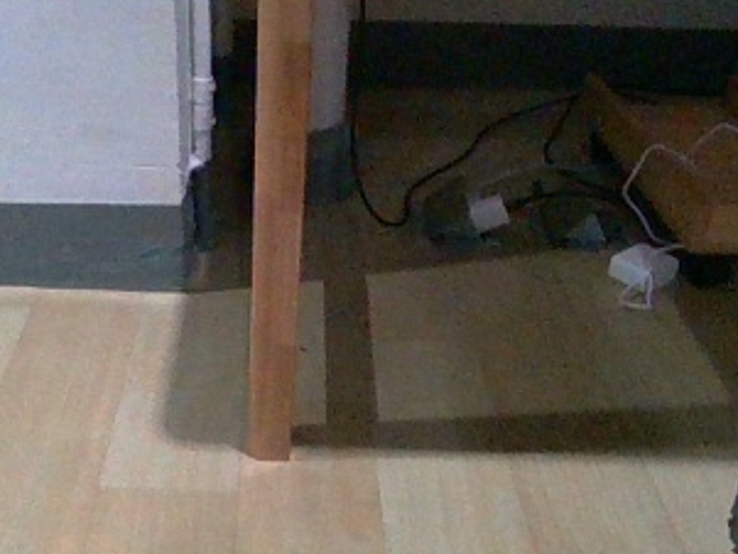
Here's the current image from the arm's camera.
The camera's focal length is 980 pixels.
<question>Straight-line distance, the surface at column 572, row 351 to the surface at column 148, row 197? Use centimetres. Roughly is fine.</question>
<answer>Roughly 48 centimeters.</answer>
<question>Which one's nearer, the surface at column 413, row 533 or the surface at column 572, row 351?</question>
<answer>The surface at column 413, row 533.</answer>
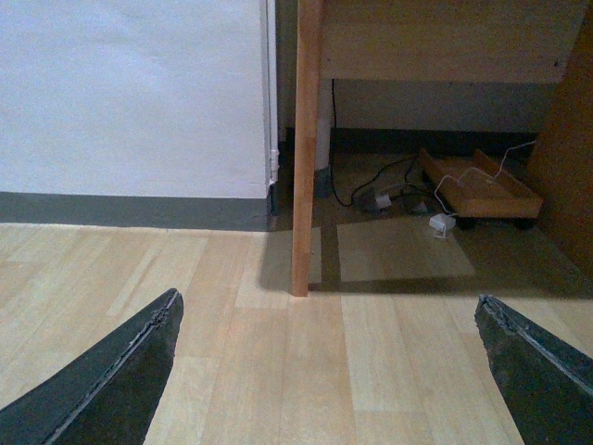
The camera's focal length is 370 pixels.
<question>Straight-line distance, the surface at column 157, row 252 to the surface at column 259, row 254? Use centimetres. Roughly is fine.</question>
<answer>Roughly 28 centimeters.</answer>
<question>Which one's nearer, the surface at column 157, row 252 or the surface at column 316, row 426?</question>
<answer>The surface at column 316, row 426.</answer>
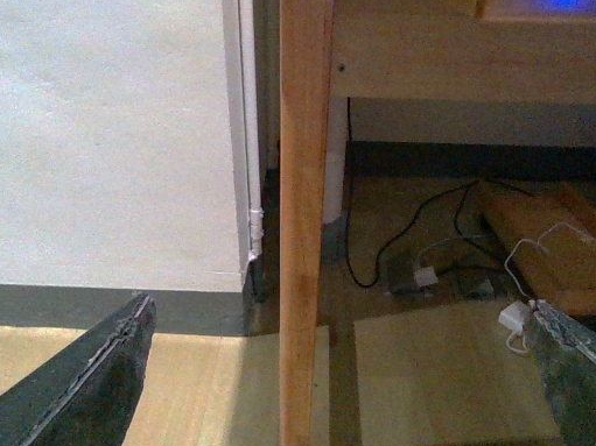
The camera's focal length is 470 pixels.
<question>Straight-line distance, the surface at column 247, row 360 to the surface at column 433, row 437? Use centimetres. Roughly is fine.</question>
<answer>Roughly 37 centimeters.</answer>
<question>Which one's nearer, the surface at column 581, row 262 or the surface at column 174, row 389?</question>
<answer>The surface at column 174, row 389.</answer>
